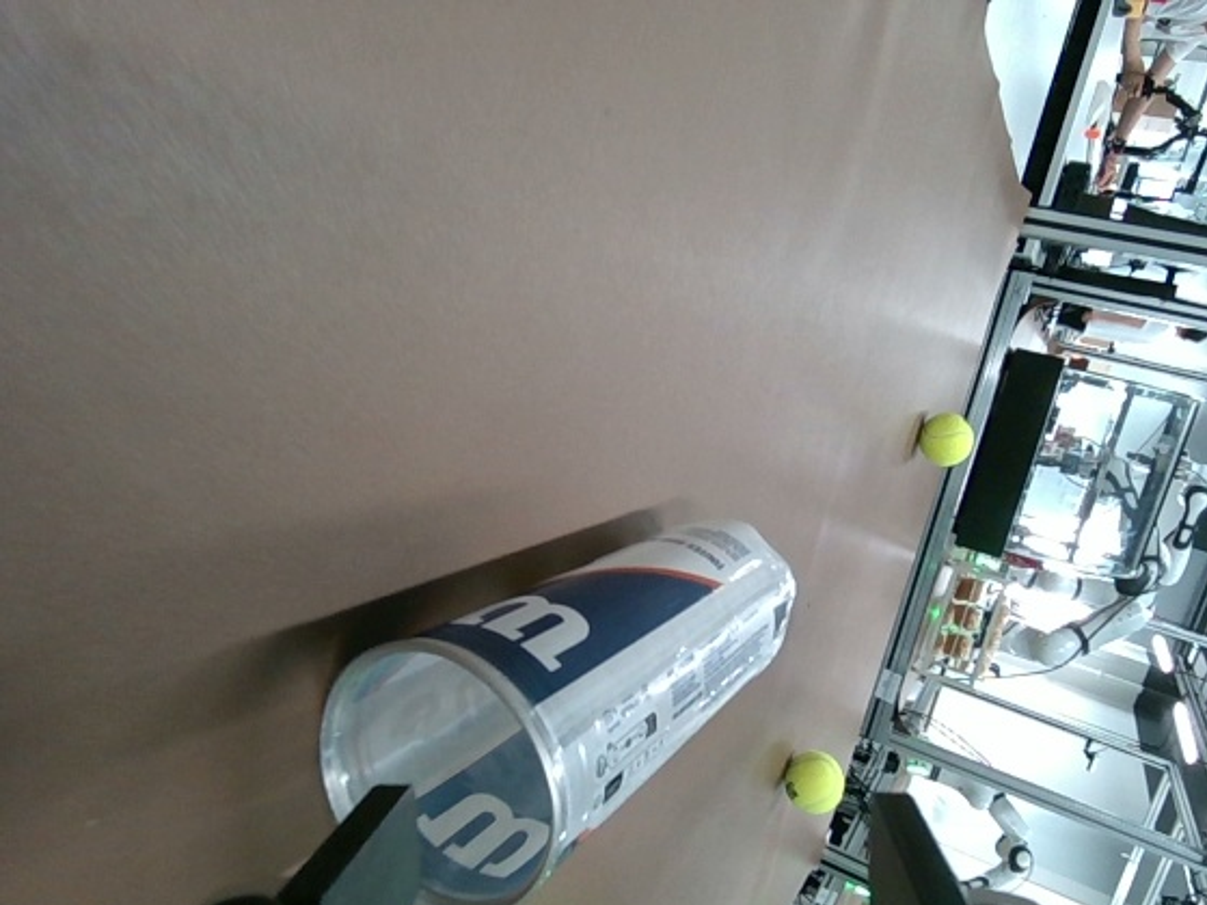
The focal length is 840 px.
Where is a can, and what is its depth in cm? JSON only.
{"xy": [530, 711], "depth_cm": 20.6}
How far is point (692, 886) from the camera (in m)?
0.689
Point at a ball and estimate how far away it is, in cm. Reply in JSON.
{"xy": [812, 778], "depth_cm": 92.3}
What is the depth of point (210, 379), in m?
0.167
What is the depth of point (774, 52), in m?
0.352
